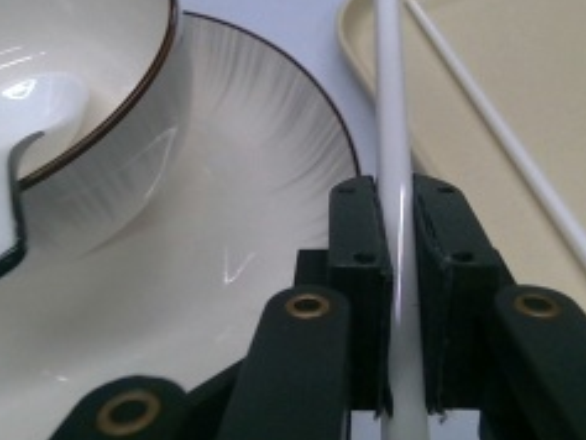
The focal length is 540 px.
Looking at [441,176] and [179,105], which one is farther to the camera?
[441,176]

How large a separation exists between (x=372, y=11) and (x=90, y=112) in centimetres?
12.8

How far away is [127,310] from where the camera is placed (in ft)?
0.561

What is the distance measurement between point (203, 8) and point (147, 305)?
0.486ft

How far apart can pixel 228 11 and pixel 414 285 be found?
0.197 metres

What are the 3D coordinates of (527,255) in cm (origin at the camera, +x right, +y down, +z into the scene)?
(7.7, 1.2, 16.9)

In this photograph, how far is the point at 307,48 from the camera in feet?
0.754

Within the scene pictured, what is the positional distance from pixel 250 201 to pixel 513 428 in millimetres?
129

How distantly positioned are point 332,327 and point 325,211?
10.4cm

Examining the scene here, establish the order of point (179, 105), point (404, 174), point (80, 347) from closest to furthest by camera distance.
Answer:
point (404, 174) < point (179, 105) < point (80, 347)

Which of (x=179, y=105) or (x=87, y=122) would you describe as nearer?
(x=179, y=105)

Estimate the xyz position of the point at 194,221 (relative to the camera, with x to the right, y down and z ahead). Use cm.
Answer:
(-3.2, 0.0, 18.3)

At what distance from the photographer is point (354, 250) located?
0.265ft

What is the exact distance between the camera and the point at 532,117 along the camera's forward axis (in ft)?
0.650

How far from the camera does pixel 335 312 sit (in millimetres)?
71

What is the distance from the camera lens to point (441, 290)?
76mm

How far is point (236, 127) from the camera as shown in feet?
0.652

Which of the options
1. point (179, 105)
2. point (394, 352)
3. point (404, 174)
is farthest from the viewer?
point (179, 105)

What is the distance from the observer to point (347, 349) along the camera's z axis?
64 millimetres

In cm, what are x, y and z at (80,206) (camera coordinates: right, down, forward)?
(-4.8, -0.3, 12.7)

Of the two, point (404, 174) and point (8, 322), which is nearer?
point (404, 174)

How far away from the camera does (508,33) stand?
0.728ft

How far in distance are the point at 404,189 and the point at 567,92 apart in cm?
14.2
